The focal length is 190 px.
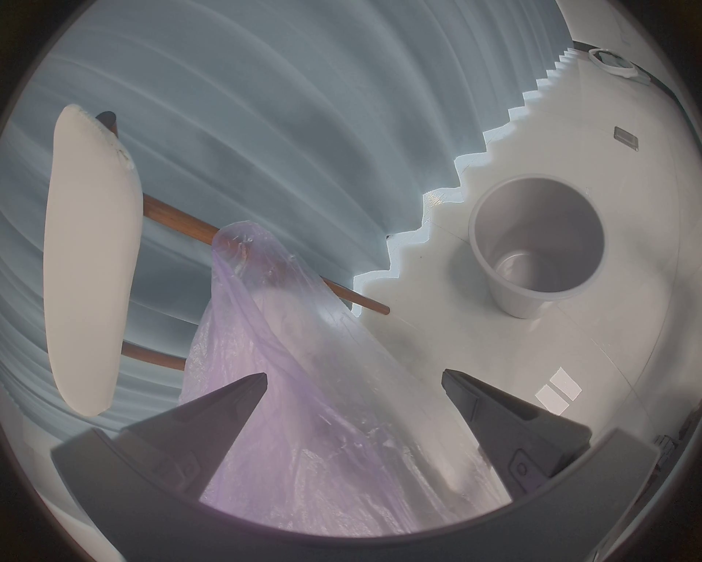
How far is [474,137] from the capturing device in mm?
480

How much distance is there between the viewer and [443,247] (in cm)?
54.9

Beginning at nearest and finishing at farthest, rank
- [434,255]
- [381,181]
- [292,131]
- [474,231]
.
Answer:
[474,231], [292,131], [381,181], [434,255]

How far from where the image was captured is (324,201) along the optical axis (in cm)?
41.8

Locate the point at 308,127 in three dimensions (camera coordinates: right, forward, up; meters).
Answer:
(-0.091, 0.329, 0.328)

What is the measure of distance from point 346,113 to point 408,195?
28.0cm

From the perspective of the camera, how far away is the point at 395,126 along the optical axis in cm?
41.7

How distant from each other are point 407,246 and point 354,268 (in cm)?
20.2

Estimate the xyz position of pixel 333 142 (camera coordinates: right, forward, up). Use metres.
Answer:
(-0.038, 0.361, 0.307)

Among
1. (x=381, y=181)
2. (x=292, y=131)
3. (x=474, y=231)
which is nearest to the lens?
(x=474, y=231)

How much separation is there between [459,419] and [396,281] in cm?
43.6

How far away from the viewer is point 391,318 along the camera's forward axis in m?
0.578

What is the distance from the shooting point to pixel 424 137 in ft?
1.402

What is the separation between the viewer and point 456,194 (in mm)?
579

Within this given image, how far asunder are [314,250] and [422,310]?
14.31 inches

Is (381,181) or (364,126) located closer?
(364,126)

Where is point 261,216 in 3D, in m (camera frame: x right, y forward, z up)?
(-0.227, 0.443, 0.168)

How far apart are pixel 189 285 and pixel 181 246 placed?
0.385 ft

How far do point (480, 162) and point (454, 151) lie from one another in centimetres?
11.6

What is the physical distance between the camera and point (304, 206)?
39.5 centimetres

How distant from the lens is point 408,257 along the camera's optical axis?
62.2cm

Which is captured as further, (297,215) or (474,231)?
(297,215)
